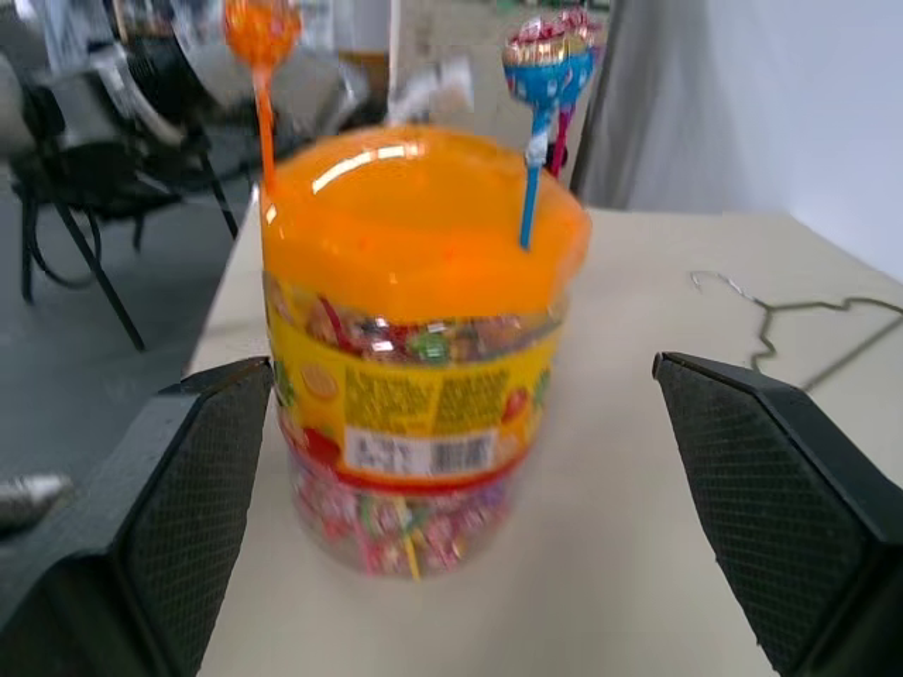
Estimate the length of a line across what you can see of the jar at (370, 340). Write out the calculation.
Physical size ~ 11.7 cm
Edge pixels: (267, 314), (547, 387)
Apparent size = sqrt((547 - 267)**2 + (387 - 314)**2) = 289 px
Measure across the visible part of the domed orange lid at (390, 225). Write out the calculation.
Physical size ~ 12.2 cm
Edge pixels: (262, 234), (585, 213)
Apparent size = sqrt((585 - 262)**2 + (234 - 213)**2) = 324 px
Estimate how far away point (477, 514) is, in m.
0.261
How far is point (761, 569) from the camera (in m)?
0.071
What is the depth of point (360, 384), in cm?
20.1
